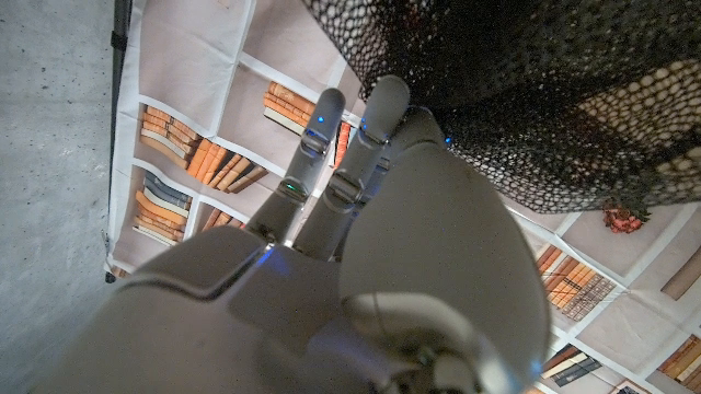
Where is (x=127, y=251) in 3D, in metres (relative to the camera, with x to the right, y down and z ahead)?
(-0.605, 0.112, 0.648)

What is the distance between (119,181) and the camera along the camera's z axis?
576mm

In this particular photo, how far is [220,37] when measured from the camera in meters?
0.437

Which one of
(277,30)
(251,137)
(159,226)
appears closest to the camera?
(277,30)

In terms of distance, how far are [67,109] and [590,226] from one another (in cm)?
114.1

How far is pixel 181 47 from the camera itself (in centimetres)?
45.0

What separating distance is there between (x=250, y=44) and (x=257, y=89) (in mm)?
68

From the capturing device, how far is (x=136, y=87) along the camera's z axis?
48.5 cm

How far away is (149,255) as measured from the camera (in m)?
0.642

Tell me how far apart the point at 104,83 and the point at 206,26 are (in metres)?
0.385

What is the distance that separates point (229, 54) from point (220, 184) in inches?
9.55

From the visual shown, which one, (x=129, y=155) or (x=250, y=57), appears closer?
(x=250, y=57)

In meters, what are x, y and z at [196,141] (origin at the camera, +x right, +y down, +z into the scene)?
(-0.331, -0.124, 0.509)

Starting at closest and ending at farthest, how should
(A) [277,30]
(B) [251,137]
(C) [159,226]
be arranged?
1. (A) [277,30]
2. (B) [251,137]
3. (C) [159,226]

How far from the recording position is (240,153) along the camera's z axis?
0.507m

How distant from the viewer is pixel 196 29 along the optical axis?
0.436 metres

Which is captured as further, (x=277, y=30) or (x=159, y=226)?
(x=159, y=226)

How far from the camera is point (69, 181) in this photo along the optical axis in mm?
638

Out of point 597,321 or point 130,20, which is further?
point 597,321

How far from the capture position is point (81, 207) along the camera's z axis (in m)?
0.707

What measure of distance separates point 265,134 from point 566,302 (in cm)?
71.7

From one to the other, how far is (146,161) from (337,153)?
0.441 meters

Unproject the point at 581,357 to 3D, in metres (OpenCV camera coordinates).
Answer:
(0.524, 0.325, 0.564)
